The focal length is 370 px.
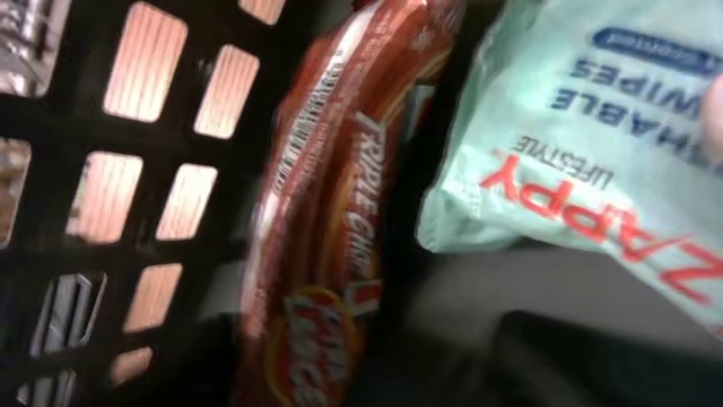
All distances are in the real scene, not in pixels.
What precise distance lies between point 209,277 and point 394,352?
0.229 ft

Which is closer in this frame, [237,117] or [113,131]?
[113,131]

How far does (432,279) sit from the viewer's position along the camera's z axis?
4.01 inches

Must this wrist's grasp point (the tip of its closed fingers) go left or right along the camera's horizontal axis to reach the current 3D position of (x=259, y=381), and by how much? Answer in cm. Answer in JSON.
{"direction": "left", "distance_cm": 2.2}

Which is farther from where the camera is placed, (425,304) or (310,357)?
(425,304)

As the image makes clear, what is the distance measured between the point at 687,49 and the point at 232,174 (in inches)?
4.27

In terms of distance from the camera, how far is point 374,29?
72 millimetres

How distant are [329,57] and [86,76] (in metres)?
0.049

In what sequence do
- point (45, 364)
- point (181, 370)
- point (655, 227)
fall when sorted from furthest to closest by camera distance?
point (45, 364), point (181, 370), point (655, 227)

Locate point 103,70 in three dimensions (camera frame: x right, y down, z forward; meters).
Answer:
(-0.053, -0.027, 0.074)

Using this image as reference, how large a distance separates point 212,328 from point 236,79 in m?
0.064

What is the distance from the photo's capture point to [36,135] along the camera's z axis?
0.071 meters

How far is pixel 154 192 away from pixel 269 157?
0.120 ft

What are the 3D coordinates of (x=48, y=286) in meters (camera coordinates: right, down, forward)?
(-0.076, 0.020, 0.087)

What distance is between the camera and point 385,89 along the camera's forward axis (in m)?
0.073

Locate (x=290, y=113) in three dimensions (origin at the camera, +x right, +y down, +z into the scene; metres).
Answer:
(-0.016, -0.020, 0.082)

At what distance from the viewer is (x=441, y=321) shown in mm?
101

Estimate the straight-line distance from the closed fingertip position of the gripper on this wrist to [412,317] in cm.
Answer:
1.8

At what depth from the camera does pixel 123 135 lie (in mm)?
83

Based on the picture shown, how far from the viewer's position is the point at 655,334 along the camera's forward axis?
0.080 m

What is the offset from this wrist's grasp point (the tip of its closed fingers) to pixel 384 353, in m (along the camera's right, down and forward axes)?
(0.007, 0.010, 0.014)

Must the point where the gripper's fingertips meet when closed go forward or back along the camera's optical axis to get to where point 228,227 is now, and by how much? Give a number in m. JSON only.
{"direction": "forward", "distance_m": 0.029}

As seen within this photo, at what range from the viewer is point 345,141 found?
0.074 meters

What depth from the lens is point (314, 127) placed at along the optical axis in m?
0.076

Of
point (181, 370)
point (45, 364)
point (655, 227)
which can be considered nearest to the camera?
point (655, 227)

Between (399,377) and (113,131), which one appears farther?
(399,377)

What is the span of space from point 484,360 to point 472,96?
68 mm
